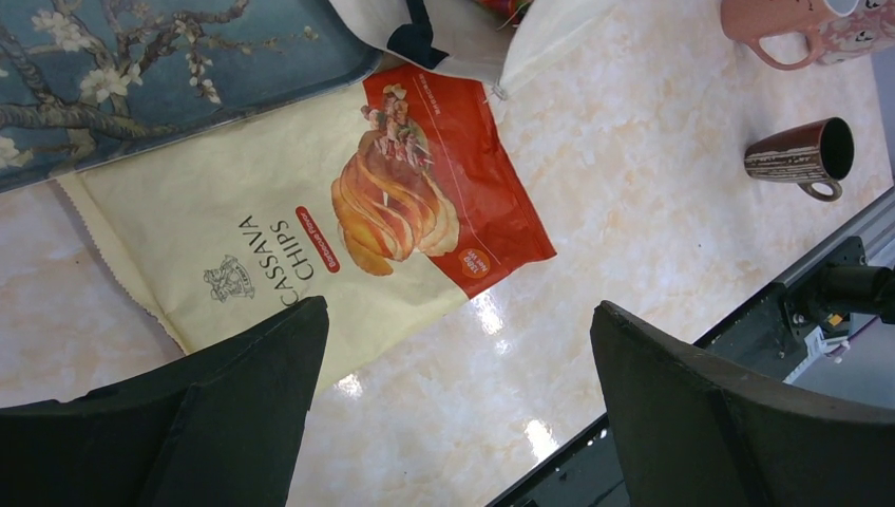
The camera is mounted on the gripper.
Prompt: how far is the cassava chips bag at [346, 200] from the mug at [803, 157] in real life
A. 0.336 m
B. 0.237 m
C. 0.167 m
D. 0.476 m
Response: D

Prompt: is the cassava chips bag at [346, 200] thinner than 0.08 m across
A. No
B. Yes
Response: A

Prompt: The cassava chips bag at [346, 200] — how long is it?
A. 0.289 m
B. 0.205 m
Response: A

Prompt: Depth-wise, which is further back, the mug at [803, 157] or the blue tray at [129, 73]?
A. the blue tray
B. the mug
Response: B

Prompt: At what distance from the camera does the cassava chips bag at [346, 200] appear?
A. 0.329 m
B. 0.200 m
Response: A

